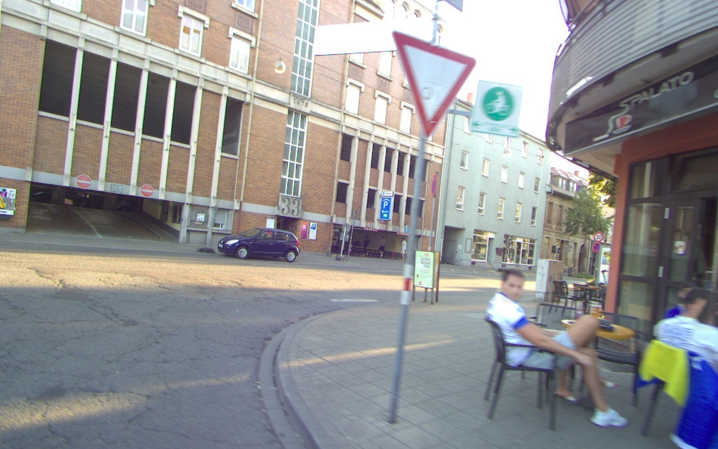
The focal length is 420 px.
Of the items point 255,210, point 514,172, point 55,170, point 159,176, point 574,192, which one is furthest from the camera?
point 574,192

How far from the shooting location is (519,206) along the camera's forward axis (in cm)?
4304

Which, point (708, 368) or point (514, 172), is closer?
point (708, 368)

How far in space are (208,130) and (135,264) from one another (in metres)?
12.5

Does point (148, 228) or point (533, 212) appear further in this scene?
point (533, 212)

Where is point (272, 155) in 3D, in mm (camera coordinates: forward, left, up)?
(24587, 5082, 3913)

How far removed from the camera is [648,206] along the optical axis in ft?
25.3

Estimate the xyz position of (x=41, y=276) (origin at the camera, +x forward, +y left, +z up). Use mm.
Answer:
(7764, 6000, -951)

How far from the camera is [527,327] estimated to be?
344cm

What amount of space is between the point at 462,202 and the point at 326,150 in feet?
48.9

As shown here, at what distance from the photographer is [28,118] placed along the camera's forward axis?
17.3 m

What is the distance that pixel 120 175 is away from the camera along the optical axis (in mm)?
19657

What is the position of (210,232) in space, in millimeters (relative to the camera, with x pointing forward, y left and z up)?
(22334, 8005, -424)

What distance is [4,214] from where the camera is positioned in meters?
16.6

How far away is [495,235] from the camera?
1582 inches

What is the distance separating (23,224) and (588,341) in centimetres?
2108

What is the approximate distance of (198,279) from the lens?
9995mm

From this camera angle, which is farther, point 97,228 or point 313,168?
point 313,168

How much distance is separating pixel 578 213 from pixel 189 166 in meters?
41.3

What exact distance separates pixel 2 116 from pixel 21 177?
2359 mm

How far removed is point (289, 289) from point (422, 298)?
390 cm

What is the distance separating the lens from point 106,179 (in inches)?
759

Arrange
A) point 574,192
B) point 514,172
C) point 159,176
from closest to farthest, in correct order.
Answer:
point 159,176, point 514,172, point 574,192
